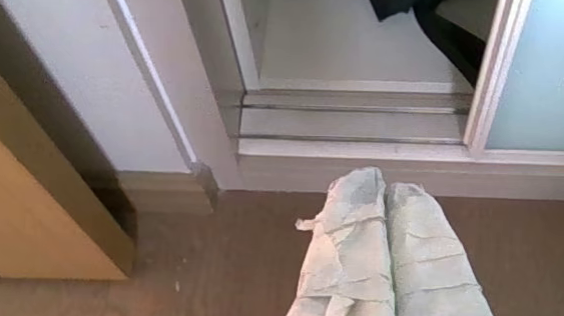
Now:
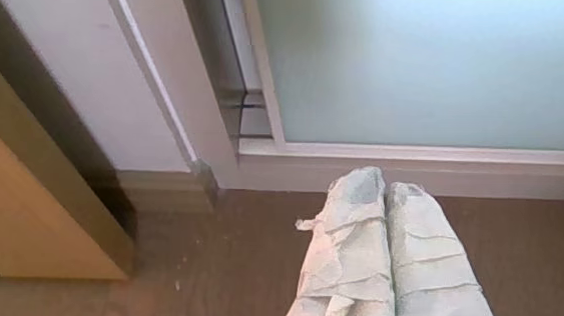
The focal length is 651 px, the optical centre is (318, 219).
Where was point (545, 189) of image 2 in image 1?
[545, 189]
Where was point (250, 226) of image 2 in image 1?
[250, 227]
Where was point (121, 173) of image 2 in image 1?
[121, 174]
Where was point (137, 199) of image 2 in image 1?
[137, 200]
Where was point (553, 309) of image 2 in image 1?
[553, 309]
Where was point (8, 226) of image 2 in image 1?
[8, 227]
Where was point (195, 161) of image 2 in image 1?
[195, 162]
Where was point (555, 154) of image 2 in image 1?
[555, 154]
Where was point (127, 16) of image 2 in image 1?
[127, 17]
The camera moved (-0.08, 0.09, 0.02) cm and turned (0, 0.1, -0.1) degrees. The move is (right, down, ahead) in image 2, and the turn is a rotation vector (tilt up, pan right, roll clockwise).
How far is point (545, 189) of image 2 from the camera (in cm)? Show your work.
Match in image 1: (545, 189)
Lens distortion: small
Without the rotation = (545, 189) rotated by (0, -0.1, 0.1) degrees = (544, 189)
Disparity in x = 544 - 545 = -1 px, too small to triangulate
Depth by eye ≈ 77.7 cm
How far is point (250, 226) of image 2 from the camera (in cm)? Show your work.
Match in image 1: (250, 227)
Lens distortion: small
Without the rotation = (250, 227) rotated by (0, -0.1, 0.1) degrees = (249, 227)
Disparity in x = 249 - 250 = -1 px, too small to triangulate
Depth by eye ≈ 77.6 cm
